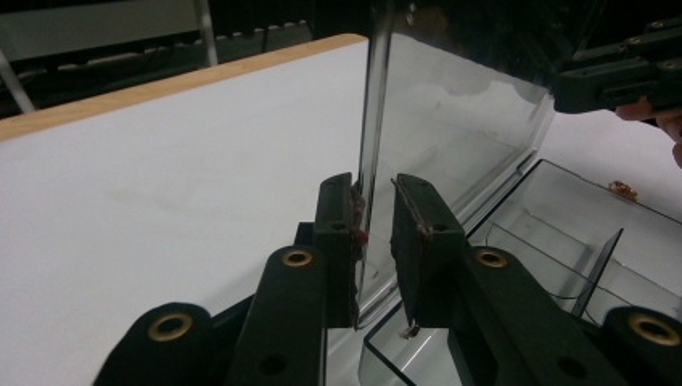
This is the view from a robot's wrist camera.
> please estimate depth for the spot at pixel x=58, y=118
~32.4 centimeters
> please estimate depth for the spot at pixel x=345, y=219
~7.8 centimeters
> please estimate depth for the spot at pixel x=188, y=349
~5.0 centimeters
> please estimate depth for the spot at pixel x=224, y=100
~35.8 centimeters
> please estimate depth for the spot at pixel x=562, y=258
~22.6 centimeters
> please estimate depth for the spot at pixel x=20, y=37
~131.2 centimeters
